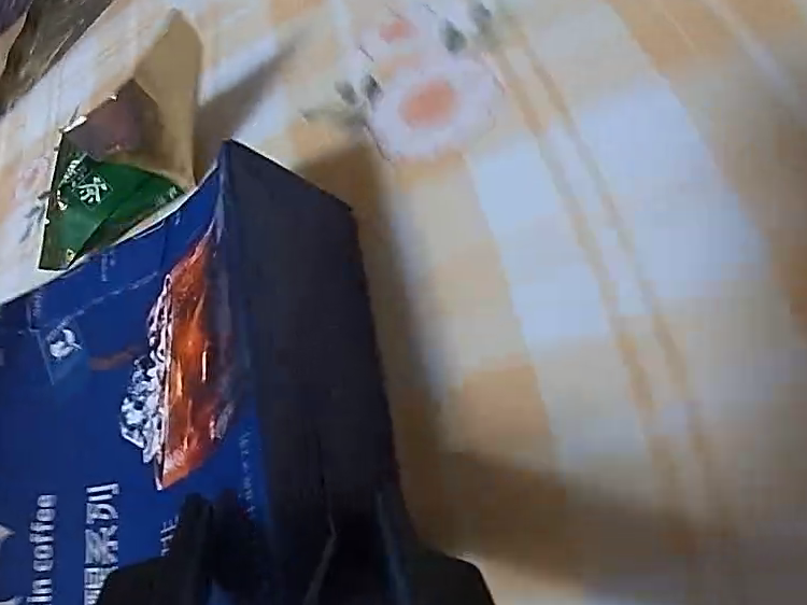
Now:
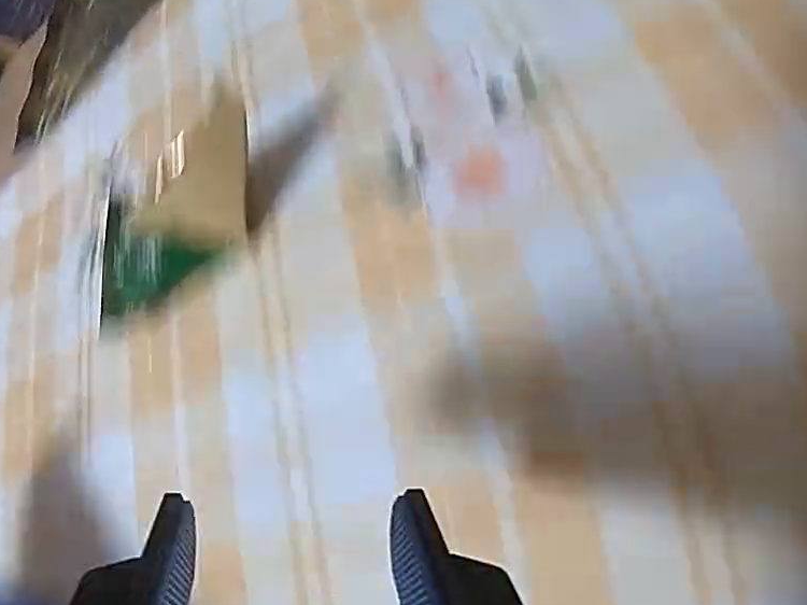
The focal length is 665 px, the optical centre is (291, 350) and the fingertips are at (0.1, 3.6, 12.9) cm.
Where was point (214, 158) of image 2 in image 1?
[161, 92]
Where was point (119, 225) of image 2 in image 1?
[67, 171]
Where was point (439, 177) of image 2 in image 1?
[390, 111]
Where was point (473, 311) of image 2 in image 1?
[419, 233]
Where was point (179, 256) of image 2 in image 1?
[122, 200]
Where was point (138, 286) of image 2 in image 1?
[78, 232]
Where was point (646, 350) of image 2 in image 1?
[603, 261]
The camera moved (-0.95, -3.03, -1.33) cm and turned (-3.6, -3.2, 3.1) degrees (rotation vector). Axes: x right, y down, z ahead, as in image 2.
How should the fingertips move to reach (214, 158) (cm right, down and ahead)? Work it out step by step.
Same point in image 1: (161, 92)
Lens distortion: too large to triangulate
Depth ≈ 19.8 cm
Right of the camera ≈ -2.4 cm
Down from the camera ≈ -5.9 cm
Offset = (right, down, depth) - fingertips = (-2.4, -5.9, 19.8) - (0.1, 3.6, 12.9) = (-2.5, -9.5, 6.9) cm
Between the fingers? no
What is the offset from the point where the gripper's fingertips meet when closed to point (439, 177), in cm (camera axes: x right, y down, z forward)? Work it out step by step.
Same point in image 1: (390, 111)
Lens distortion: small
Without the rotation = (390, 111) rotated by (3.6, 3.2, -3.1) degrees = (417, 54)
Shift in y = 54 - 177 = -123 px
Pixels from centre = 54 - 350 = -296 px
Depth = (focal length * move down - pixels from centre * move ahead) / shift = (665 * (-3.03) - (-296) * (-1.33)) / (-123) = (-2014.95 - 393.68) / (-123) = -2408.63 / (-123) = 19.6 cm
Right of the camera ≈ 4.5 cm
Down from the camera ≈ -5.3 cm
Offset = (right, down, depth) - fingertips = (4.5, -5.3, 19.6) - (0.1, 3.6, 12.9) = (4.4, -8.9, 6.7) cm
Between the fingers? no
